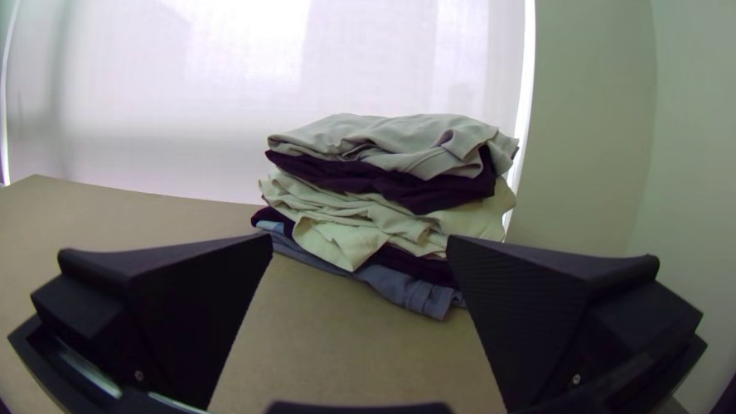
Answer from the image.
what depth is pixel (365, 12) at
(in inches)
About 19.9 inches
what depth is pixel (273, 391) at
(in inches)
About 7.1 inches
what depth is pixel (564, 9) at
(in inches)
About 17.7 inches
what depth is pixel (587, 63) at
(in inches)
About 17.5 inches
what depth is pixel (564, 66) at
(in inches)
About 20.0 inches
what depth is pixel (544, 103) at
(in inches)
About 23.3 inches
